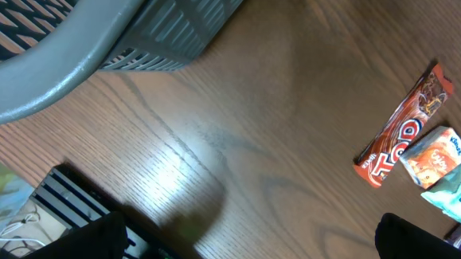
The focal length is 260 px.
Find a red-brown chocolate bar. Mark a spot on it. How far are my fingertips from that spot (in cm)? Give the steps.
Where the fingertips would meet: at (247, 227), depth ≈ 9.5 cm
Red-brown chocolate bar: at (431, 91), depth ≈ 33.6 cm
Forward = object depth − fingertip depth = 33.6 − 9.5 = 24.1 cm
Right of the fingertips ≈ 23.9 cm
Down from the fingertips ≈ -9.3 cm
Straight-line distance = √(forward² + right² + down²) = √(24.1² + 23.9² + (-9.3)²) = 35.2 cm
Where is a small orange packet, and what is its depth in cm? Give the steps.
Pixel: (429, 159)
Edge pixels: (410, 174), (459, 138)
Span in the image = √((459 − 410)² + (174 − 138)²) = 61 px
Actual span ≈ 7.7 cm
Distance from the camera = focal length × actual span ÷ span in the image = 260 × 7.7 ÷ 61 = 32.8 cm
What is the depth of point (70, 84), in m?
0.115
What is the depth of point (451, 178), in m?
0.345
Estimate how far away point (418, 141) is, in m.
0.354
